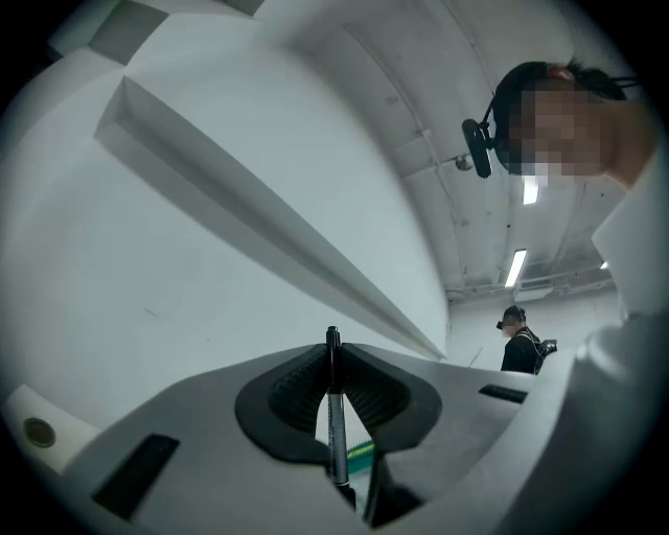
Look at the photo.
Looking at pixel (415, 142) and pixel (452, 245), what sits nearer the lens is pixel (415, 142).
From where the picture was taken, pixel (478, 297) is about 3478mm away.
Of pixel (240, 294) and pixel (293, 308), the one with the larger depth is pixel (293, 308).
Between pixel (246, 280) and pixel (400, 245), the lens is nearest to pixel (246, 280).
